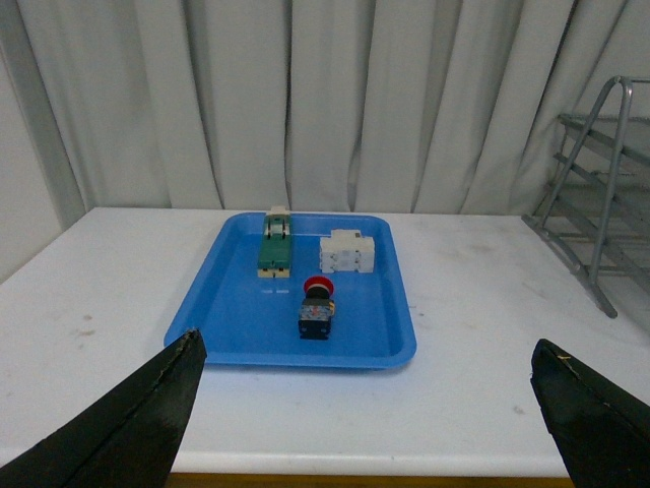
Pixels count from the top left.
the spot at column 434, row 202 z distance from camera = 29 in.
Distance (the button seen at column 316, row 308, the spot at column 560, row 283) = 14 in.
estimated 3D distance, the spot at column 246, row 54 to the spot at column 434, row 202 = 16 in.
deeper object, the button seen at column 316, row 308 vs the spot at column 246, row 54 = The spot at column 246, row 54.
